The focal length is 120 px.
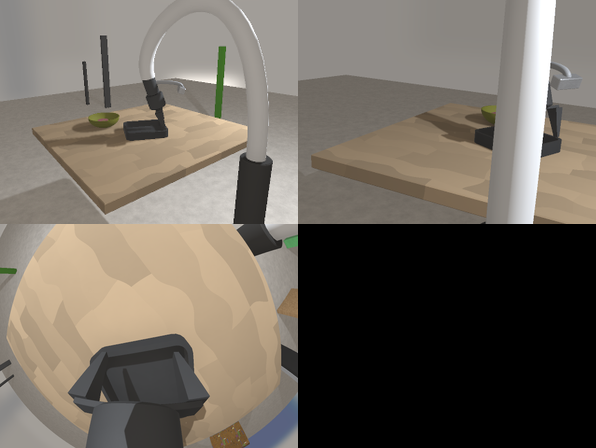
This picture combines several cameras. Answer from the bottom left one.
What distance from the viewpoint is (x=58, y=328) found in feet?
0.58

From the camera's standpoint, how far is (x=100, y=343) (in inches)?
7.06

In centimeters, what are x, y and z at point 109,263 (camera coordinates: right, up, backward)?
(-5.7, 10.6, -14.3)

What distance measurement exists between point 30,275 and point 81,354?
9.02 inches

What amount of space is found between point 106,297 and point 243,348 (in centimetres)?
25.0

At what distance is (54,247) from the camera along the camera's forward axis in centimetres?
13.0

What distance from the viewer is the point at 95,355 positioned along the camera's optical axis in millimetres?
154

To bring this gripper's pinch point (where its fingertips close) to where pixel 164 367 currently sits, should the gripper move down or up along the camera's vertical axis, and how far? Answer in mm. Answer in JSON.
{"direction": "down", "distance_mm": 26}

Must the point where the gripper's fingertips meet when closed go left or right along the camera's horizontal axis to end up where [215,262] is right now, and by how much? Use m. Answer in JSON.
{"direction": "right", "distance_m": 0.112}

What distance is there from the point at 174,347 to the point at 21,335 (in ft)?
1.28

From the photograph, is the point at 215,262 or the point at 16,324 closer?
the point at 215,262

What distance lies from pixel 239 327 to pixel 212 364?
0.258 feet

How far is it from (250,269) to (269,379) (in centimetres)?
29.7

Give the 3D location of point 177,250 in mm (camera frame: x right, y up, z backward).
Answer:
(41, 121, -134)

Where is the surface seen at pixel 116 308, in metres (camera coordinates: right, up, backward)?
(-0.047, 0.040, -0.162)

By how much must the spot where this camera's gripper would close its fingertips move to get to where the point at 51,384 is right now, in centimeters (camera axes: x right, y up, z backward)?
(-25.5, -10.8, -8.5)

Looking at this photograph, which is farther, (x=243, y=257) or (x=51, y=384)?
(x=51, y=384)

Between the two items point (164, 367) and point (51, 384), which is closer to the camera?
point (164, 367)

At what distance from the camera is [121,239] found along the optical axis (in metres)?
0.13

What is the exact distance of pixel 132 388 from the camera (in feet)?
0.65

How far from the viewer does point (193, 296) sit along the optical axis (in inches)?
6.00

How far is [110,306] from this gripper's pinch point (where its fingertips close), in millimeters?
83

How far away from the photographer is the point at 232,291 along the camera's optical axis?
0.14 metres

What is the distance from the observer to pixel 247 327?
6.26 inches

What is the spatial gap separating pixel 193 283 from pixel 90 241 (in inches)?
6.95
